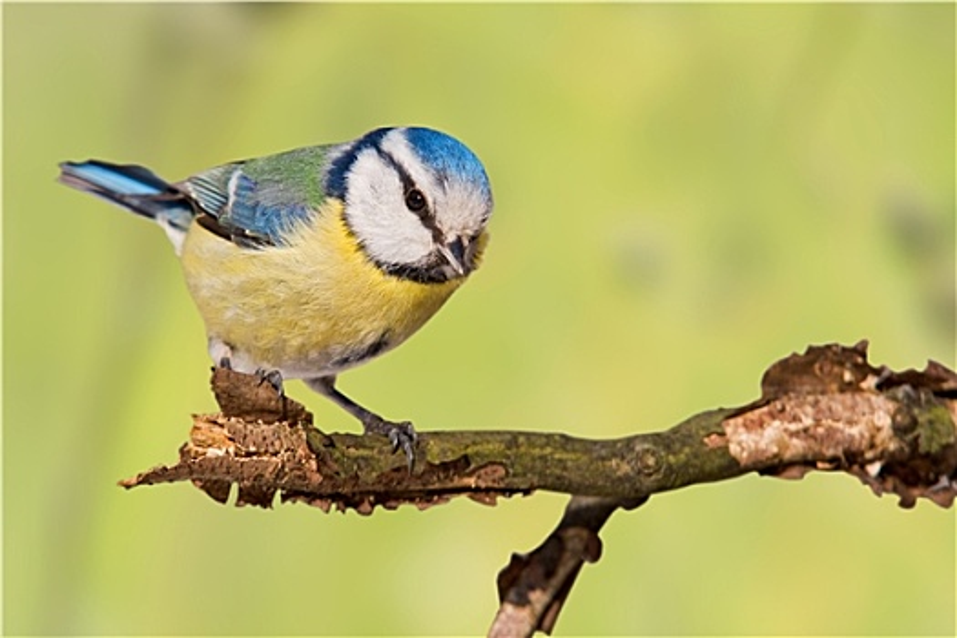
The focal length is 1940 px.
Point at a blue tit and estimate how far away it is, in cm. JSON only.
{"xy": [316, 248], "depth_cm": 46.7}
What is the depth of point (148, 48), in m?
0.588
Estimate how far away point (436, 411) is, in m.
0.548
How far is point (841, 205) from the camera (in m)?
0.577
